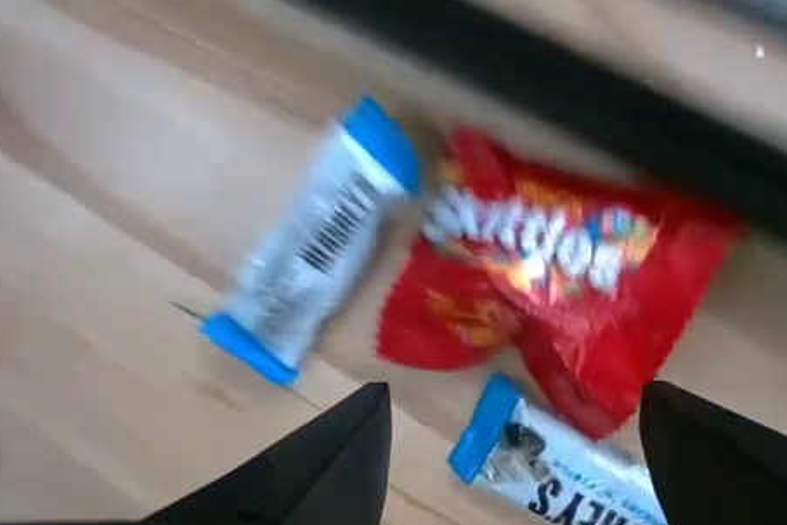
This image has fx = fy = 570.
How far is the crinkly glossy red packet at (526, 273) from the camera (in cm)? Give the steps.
Actual size ≈ 7.5 cm
Edges: (422, 234), (680, 331)
Apparent size = √((680 − 422)² + (331 − 234)²) = 276 px
Depth = focal length × actual size / apparent size = 570 × 7.5 / 276 = 15.5 cm
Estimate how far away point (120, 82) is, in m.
0.200
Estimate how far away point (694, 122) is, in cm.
14.2
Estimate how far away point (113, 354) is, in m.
0.209
